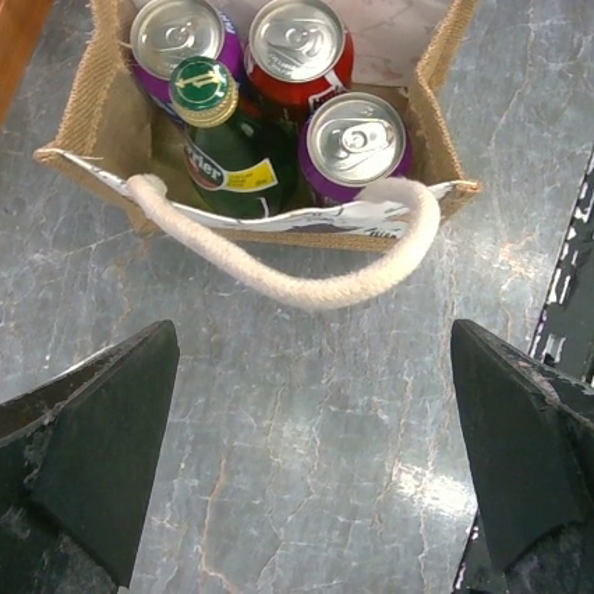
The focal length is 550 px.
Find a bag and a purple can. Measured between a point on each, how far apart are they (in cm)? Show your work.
Bag: pixel (405, 0), depth ≈ 31.4 cm
Purple can: pixel (356, 140), depth ≈ 29.8 cm
Gap in the image plane ≈ 9.0 cm
Depth gap = 31.4 − 29.8 = 1.6 cm
Total distance = √(gap in the image plane² + depth gap²) = √(9.0² + 1.6²) = 9.1 cm
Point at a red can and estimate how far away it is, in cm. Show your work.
Position in the image: (300, 49)
Edge pixels: (257, 91), (339, 18)
Size in the image = √((339 − 257)² + (91 − 18)²) = 110 px
Physical size ≈ 6.2 cm
Depth = focal length × physical size / size in the image = 550 × 6.2 / 110 = 31.0 cm
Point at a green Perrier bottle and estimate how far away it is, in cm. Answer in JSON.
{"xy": [241, 158], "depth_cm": 28.1}
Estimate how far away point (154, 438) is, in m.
0.13
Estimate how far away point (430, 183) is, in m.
0.29
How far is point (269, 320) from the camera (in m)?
0.40
